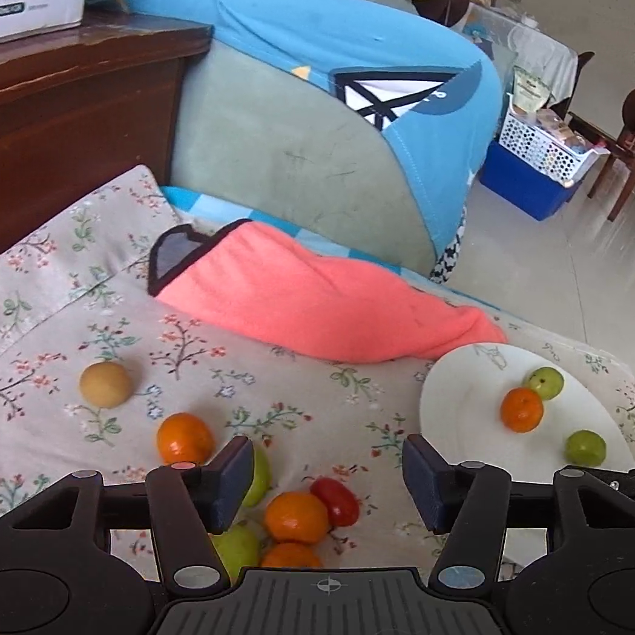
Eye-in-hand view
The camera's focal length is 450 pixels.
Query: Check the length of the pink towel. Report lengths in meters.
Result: About 0.266 m
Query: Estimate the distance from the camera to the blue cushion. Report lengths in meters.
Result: About 0.364 m
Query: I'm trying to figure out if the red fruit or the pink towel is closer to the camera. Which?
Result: The red fruit
